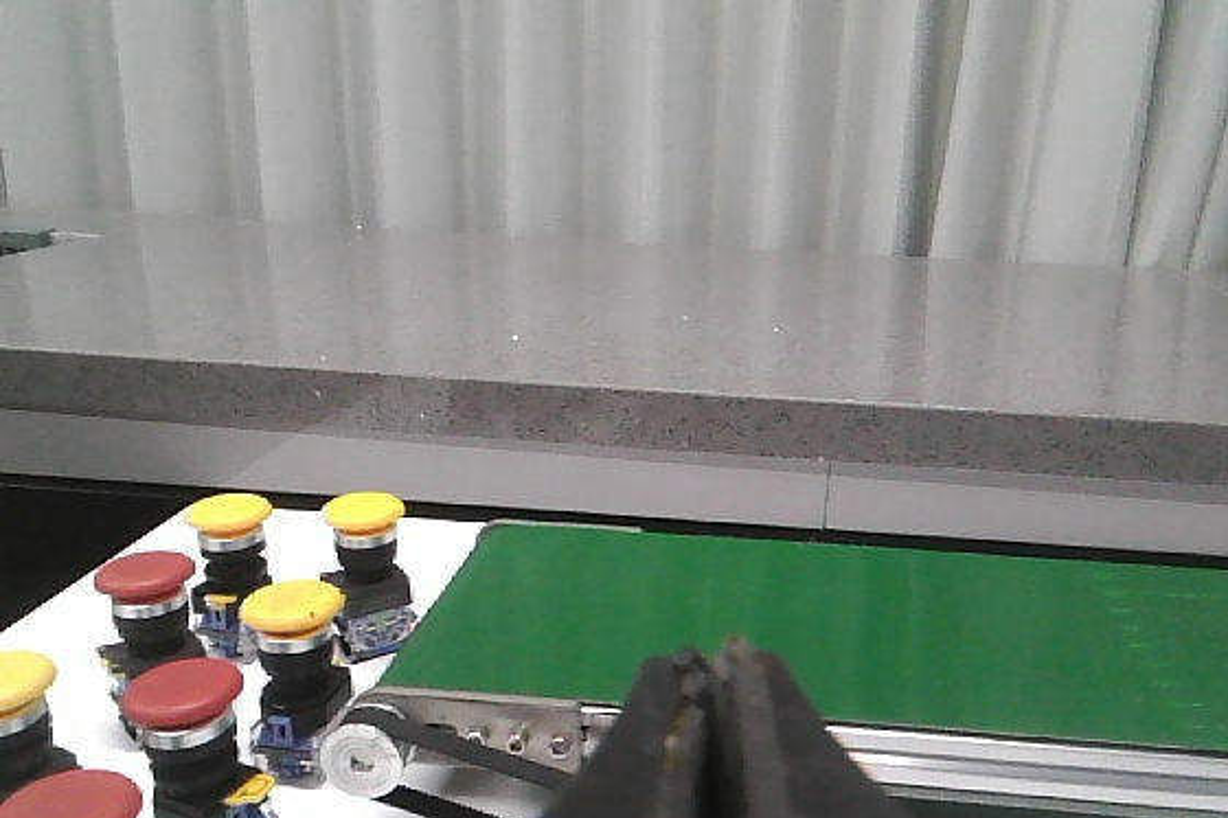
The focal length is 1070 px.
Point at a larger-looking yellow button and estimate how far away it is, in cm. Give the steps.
Position in the image: (362, 514)
Opposite edges: (323, 513), (402, 513)
Apparent span = 402 - 323 = 79 px
Real span ~ 3.7 cm
Depth = focal length * real span / apparent span = 1070 * 3.7 / 79 = 50.1 cm
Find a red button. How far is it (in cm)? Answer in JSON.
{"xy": [66, 816], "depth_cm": 30.2}
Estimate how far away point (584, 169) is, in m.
1.207
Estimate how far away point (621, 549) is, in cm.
49.8
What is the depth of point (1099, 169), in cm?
116.9
